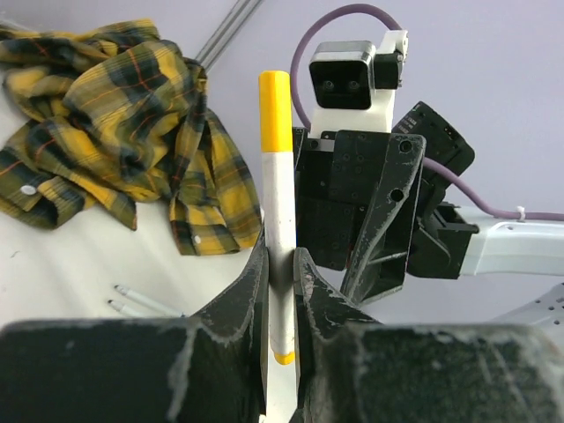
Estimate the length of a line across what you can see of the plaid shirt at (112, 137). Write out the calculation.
Real size ~ 33.3 cm
Edges: (11, 137), (229, 137)
Apparent size = 229 - 11 = 218 px
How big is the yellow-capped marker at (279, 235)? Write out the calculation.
Real size ~ 12.0 cm
Edges: (274, 71), (284, 364)
Apparent size = sqrt((284 - 274)**2 + (364 - 71)**2) = 293 px
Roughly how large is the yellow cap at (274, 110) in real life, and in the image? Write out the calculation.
Real size ~ 3.0 cm
Edges: (274, 70), (276, 151)
Apparent size = sqrt((276 - 274)**2 + (151 - 70)**2) = 81 px
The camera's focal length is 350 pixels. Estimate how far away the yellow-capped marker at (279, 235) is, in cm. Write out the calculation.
Depth = focal length * real size / apparent size = 350 * 12.0 / 293 = 14.3 cm
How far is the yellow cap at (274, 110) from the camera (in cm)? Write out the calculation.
Depth = focal length * real size / apparent size = 350 * 3.0 / 81 = 13.0 cm
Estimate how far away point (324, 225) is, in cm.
24.9
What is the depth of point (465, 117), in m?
0.673
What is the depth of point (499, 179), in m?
0.667
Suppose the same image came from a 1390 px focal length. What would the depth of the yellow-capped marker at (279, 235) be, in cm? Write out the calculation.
Depth = focal length * real size / apparent size = 1390 * 12.0 / 293 = 56.9 cm
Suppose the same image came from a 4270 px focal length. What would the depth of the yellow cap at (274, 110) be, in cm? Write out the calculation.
Depth = focal length * real size / apparent size = 4270 * 3.0 / 81 = 158.1 cm
